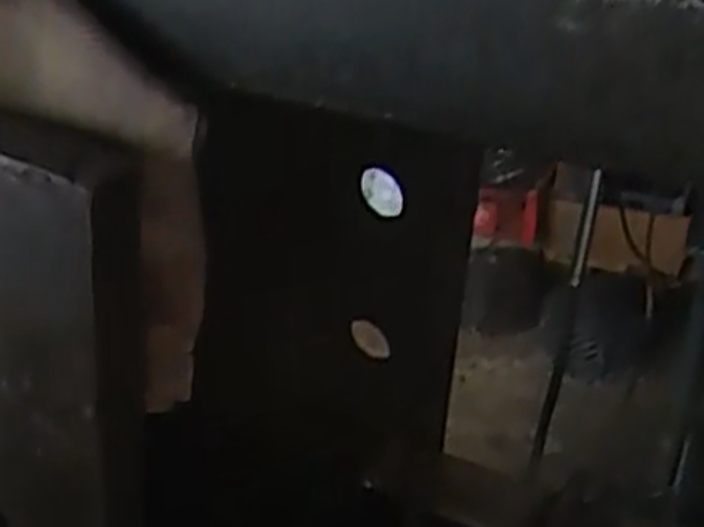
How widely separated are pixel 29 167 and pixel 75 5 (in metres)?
0.081

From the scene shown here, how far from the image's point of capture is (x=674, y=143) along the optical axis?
26.3 centimetres

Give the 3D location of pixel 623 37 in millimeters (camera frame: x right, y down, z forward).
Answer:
(67, -56, 256)

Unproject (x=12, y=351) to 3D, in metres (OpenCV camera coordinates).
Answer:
(-0.092, 0.024, 0.274)

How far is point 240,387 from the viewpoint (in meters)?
0.617

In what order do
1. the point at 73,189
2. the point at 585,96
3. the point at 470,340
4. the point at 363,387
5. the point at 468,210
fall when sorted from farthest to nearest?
the point at 470,340 → the point at 363,387 → the point at 468,210 → the point at 585,96 → the point at 73,189

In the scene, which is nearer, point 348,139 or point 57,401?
point 57,401

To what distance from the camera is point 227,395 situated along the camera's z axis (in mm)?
618

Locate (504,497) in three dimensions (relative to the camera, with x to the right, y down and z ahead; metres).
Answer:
(0.081, 0.125, 0.561)

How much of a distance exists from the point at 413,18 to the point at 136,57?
0.294 feet

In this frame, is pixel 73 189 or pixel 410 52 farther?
pixel 410 52

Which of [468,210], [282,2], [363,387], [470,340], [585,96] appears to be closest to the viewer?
[585,96]

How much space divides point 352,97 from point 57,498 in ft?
0.485

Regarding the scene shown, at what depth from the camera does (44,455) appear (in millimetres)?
292

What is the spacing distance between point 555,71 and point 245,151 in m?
0.100

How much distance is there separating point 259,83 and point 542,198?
234.8cm

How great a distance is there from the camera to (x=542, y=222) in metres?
2.621

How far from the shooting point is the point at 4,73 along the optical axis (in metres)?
0.289

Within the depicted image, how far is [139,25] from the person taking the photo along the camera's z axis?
0.311 m

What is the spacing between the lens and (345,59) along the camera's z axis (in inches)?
11.47

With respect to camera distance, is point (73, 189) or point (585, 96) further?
point (585, 96)

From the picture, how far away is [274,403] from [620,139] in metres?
0.388

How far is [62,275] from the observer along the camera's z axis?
10.05 inches
